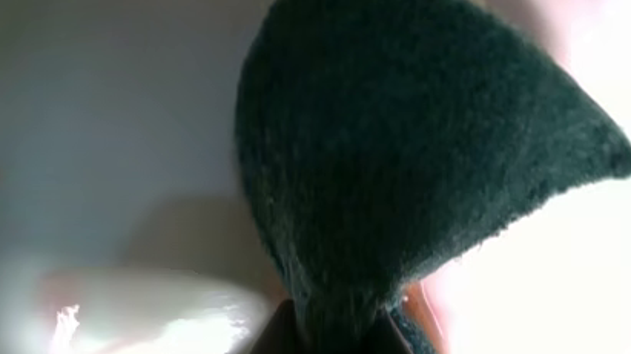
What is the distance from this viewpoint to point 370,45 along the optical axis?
7.7 cm

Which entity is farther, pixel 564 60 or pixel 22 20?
pixel 564 60

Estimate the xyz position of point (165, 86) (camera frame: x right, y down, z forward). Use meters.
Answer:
(-0.028, -0.017, 0.093)

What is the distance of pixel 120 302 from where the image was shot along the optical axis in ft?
0.351

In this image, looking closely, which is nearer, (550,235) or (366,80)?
(366,80)

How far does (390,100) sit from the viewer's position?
0.077m

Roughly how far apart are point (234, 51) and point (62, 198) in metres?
0.044

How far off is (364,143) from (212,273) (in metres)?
0.051

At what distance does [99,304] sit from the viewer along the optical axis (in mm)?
106

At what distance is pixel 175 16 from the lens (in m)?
0.090

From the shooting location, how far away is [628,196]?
0.124 m

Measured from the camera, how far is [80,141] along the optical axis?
95mm

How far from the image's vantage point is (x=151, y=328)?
11.1 centimetres

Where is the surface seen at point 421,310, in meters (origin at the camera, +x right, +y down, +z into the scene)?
(0.025, 0.032, 0.119)

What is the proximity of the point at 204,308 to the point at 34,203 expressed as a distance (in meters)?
0.041

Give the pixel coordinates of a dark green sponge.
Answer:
(418, 135)
